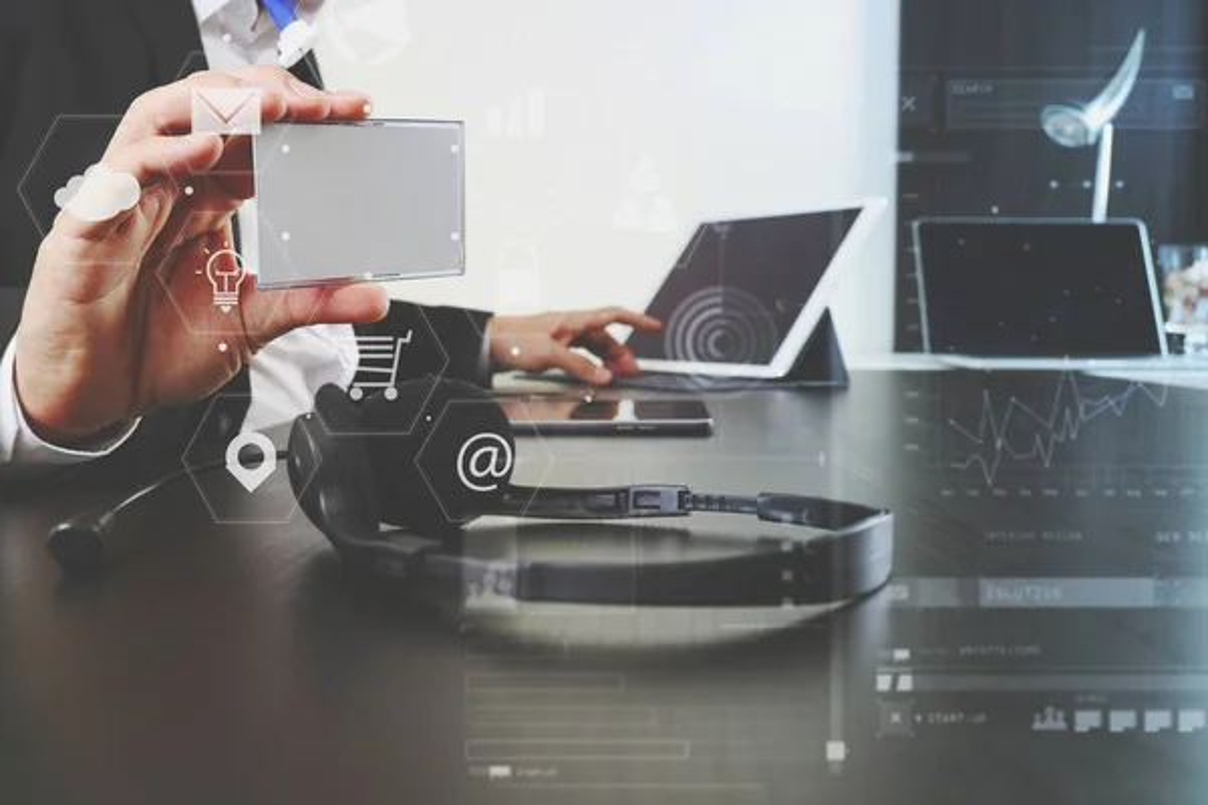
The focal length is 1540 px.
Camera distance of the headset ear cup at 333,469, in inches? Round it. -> The headset ear cup at 333,469 lies at roughly 24 inches from the camera.
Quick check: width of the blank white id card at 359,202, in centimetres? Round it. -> From the image, the width of the blank white id card at 359,202 is estimated at 8 centimetres.
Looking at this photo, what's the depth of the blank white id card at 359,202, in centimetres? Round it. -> From the lens, the blank white id card at 359,202 is about 59 centimetres away.
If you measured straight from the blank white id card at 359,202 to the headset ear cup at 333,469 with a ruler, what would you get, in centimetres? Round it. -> A string stretched from the blank white id card at 359,202 to the headset ear cup at 333,469 would measure 11 centimetres.
